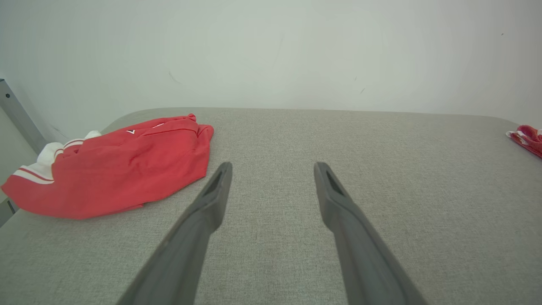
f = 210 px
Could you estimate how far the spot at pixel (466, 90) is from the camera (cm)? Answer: 63.0 centimeters
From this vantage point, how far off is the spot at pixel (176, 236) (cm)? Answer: 6.5 centimeters
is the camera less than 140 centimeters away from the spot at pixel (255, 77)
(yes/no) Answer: Yes
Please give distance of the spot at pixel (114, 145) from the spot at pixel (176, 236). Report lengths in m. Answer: 0.230 meters
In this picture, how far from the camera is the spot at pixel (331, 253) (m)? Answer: 0.208 meters
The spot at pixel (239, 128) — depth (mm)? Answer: 379 millimeters
